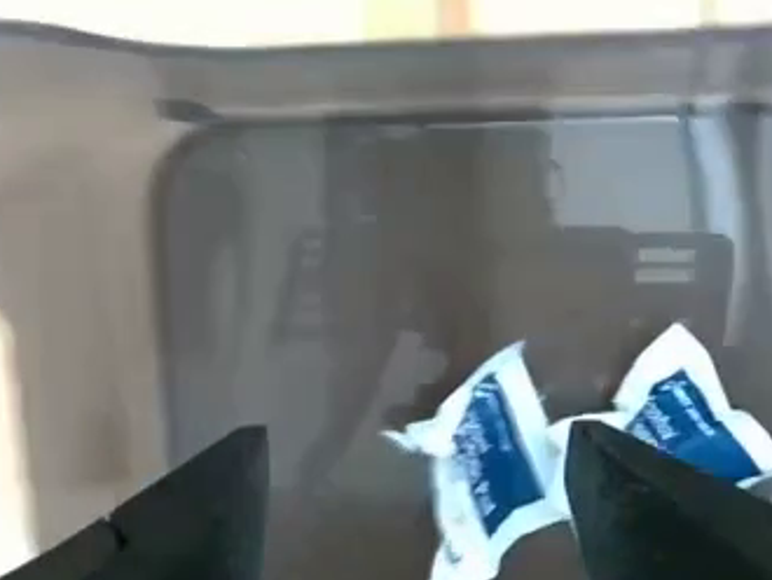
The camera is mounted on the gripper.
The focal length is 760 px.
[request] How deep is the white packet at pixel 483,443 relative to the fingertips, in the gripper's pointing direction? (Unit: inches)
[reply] Approx. 1.8 in.
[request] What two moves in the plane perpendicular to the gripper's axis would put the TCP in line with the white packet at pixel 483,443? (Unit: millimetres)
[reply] Move 20 mm right and 24 mm down.
